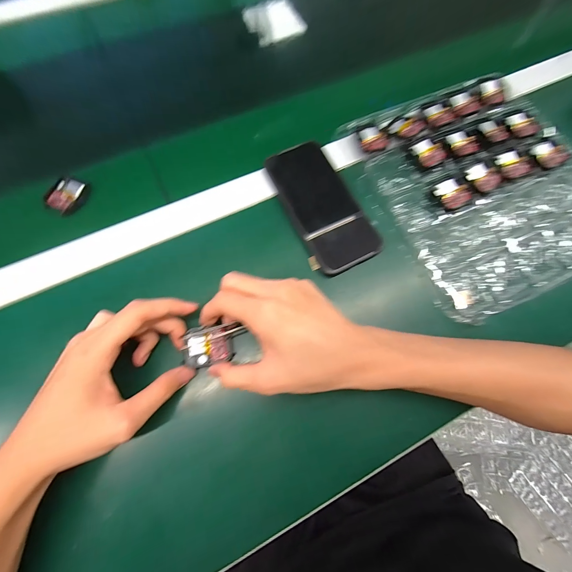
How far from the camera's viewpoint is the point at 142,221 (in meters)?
0.308

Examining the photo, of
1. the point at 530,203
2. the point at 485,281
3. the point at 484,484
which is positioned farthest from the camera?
the point at 484,484

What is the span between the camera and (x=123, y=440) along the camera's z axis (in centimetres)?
20.2

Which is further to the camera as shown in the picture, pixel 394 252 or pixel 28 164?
pixel 28 164

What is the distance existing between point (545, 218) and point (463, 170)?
0.381 ft

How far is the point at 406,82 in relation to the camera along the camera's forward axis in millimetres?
1201

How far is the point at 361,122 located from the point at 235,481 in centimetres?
42.8

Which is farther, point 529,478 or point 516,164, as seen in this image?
point 529,478

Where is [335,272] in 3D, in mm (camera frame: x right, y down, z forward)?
(53, -15, 289)

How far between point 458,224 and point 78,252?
43.6 centimetres

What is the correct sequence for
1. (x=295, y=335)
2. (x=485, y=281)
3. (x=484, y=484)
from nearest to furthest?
(x=295, y=335)
(x=485, y=281)
(x=484, y=484)

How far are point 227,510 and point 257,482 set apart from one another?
31mm

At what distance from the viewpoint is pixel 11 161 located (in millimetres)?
874

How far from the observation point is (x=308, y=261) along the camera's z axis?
30.1 centimetres

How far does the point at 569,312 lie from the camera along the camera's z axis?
30.6cm

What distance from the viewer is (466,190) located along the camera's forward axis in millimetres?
319

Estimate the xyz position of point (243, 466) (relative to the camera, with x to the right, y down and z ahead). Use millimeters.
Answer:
(-40, 171, 254)

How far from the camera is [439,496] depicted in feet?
1.245

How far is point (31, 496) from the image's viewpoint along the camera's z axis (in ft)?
0.630

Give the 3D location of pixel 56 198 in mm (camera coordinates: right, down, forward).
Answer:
(-262, -100, 308)

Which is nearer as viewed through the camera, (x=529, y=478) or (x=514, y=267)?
(x=514, y=267)

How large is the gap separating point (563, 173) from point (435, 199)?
0.189 meters

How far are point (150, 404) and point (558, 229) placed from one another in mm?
481
